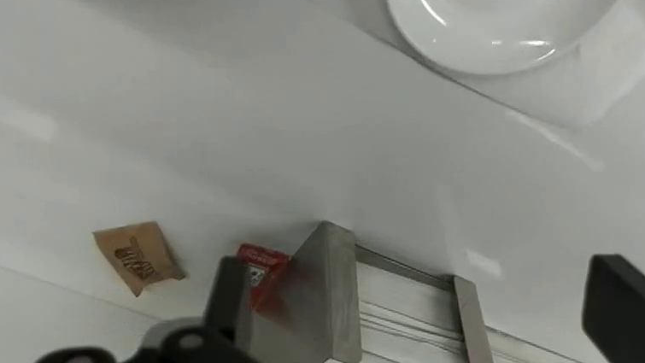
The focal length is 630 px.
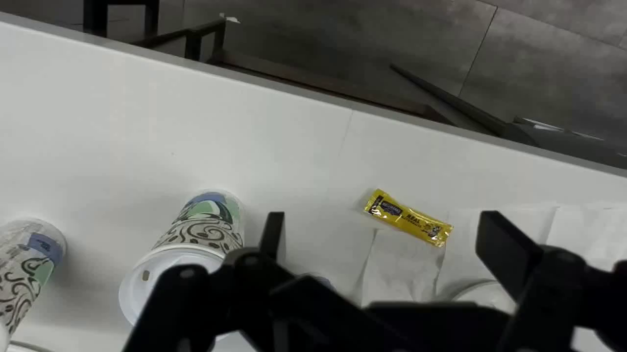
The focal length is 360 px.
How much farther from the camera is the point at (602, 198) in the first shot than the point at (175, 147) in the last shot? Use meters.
0.086 m
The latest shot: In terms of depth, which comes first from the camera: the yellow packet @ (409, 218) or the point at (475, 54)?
the yellow packet @ (409, 218)
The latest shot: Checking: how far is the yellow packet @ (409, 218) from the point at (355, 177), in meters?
0.078 m
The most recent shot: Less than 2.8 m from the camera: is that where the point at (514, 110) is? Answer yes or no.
yes
